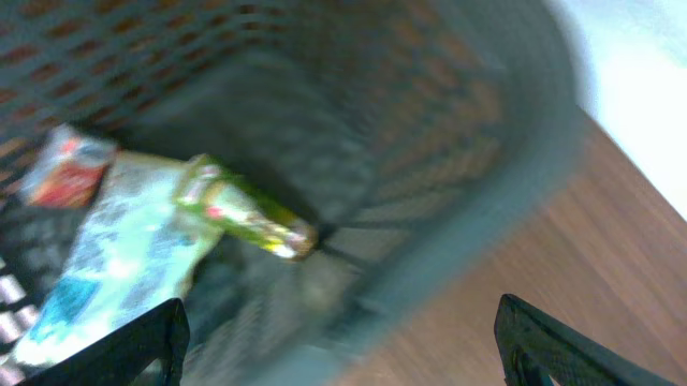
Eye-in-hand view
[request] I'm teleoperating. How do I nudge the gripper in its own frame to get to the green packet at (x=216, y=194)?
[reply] left: 11.6 centimetres / down: 6.8 centimetres / forward: 21.2 centimetres
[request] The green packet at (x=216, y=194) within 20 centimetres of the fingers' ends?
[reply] nope
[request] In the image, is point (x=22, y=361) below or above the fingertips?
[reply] below
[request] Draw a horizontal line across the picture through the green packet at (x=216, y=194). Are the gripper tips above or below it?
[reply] below
